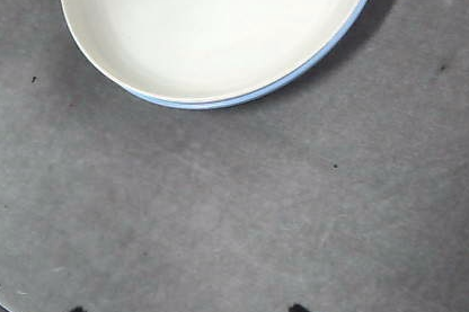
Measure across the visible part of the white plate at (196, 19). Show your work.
Physical size ≈ 18.3 cm
Edges: (67, 20), (353, 20)
Size in the image = 353 - 67 = 286 px
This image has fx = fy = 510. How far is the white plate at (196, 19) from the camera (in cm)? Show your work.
Distance = focal length × physical size / size in the image = 510 × 18.3 / 286 = 32.6 cm
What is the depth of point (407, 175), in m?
0.276
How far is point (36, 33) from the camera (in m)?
0.396
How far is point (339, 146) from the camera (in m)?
0.292
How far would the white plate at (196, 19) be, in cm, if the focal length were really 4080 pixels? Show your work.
Distance = focal length × physical size / size in the image = 4080 × 18.3 / 286 = 261.1 cm
